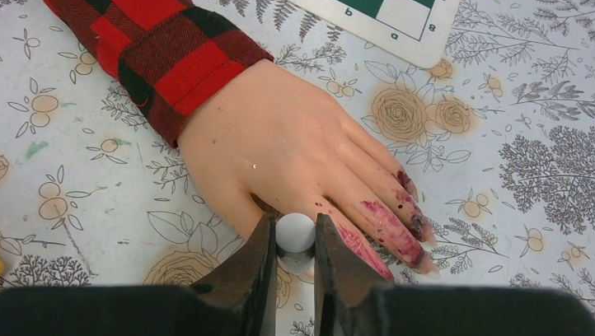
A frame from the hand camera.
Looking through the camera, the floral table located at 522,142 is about 25.6 cm away.
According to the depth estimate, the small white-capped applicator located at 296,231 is 12.8 cm from the camera.
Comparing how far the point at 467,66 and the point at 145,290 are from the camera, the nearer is the point at 145,290.
